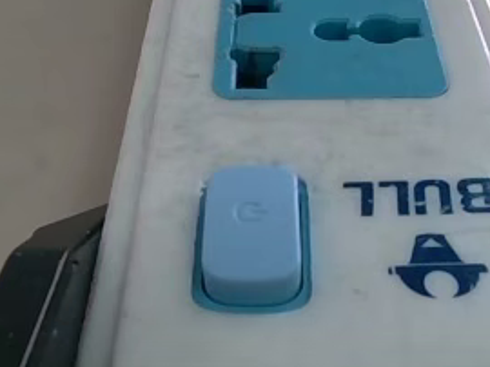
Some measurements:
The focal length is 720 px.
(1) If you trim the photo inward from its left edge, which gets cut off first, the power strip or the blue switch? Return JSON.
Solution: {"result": "the blue switch"}
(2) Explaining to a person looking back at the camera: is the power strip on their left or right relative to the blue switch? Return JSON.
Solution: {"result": "left"}
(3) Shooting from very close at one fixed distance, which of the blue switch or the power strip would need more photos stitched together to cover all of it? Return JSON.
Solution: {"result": "the power strip"}
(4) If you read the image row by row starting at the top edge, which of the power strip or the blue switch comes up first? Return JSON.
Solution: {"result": "the blue switch"}
